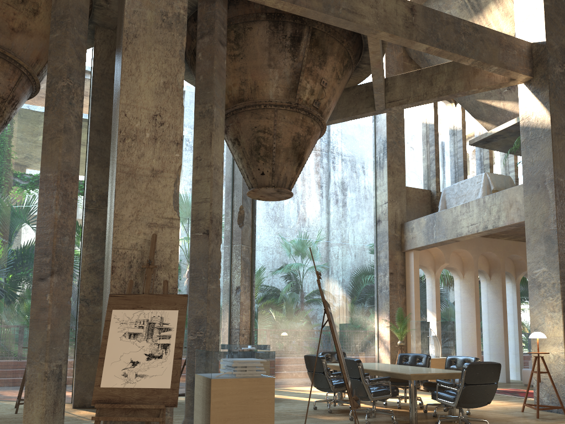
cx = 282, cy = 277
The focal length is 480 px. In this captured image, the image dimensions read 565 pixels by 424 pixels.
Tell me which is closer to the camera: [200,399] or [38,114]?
[200,399]

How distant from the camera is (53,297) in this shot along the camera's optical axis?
559 cm

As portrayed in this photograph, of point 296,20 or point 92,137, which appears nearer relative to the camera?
point 296,20

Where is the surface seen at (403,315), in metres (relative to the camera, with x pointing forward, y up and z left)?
(11.35, -0.89, -2.82)

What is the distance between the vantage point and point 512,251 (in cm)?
1337

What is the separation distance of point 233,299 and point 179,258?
35178 mm

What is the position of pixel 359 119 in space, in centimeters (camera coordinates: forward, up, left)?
(3058, 997, -485)

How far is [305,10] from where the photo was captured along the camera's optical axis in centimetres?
677

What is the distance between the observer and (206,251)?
252 inches

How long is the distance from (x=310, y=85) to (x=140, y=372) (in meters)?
5.77

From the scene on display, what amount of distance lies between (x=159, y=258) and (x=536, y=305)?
21.4ft

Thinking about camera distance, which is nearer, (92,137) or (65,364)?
(65,364)

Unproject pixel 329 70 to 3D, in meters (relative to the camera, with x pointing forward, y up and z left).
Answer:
(8.03, 3.42, -0.78)

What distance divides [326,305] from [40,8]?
18.9 ft

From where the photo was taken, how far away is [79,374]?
25.6 feet

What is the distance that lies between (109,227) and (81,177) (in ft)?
176

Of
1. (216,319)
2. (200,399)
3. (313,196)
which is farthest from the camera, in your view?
(313,196)

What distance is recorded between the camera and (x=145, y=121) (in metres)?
4.78

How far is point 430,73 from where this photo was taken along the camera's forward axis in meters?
9.31

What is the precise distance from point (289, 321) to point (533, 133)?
130 ft

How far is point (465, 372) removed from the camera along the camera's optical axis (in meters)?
5.88

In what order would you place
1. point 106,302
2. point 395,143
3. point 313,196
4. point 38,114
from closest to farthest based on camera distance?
point 106,302
point 395,143
point 38,114
point 313,196

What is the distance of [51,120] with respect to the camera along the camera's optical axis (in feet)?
19.3
